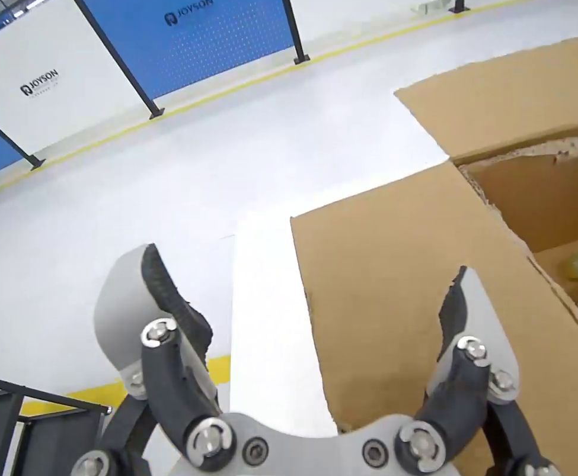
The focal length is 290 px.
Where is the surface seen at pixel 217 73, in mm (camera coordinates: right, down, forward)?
(-619, -1438, 2564)

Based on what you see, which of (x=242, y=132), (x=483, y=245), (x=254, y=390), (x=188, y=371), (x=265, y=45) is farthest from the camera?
(x=265, y=45)

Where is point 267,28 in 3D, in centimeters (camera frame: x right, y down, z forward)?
(-17.9, -169.9, 235.5)

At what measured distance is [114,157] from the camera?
2371mm

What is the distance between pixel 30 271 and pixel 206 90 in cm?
196.7

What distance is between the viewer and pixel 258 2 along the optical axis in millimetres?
2223

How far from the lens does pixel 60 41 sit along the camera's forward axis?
2262 millimetres

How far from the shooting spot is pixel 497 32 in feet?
6.357

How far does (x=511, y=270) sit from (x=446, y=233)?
0.138 ft

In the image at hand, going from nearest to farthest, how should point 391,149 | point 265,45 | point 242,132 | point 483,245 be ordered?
point 483,245 → point 391,149 → point 242,132 → point 265,45

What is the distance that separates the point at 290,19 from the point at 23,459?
3061 mm

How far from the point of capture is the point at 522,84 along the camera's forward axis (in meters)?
0.215

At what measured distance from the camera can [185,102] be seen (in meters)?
2.676

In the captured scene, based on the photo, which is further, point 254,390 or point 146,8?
point 146,8

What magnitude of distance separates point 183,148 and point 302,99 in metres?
0.928

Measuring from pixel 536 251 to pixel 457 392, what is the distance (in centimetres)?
31.4

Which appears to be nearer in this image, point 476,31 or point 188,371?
point 188,371

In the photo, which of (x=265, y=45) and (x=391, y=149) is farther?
(x=265, y=45)

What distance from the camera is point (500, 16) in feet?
6.839

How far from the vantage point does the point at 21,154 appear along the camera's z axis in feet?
9.298

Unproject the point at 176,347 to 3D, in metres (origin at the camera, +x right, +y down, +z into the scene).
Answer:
(-0.030, 0.029, 0.076)

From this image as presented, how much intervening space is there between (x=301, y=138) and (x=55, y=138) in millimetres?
2523

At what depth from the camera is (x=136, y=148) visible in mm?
2348
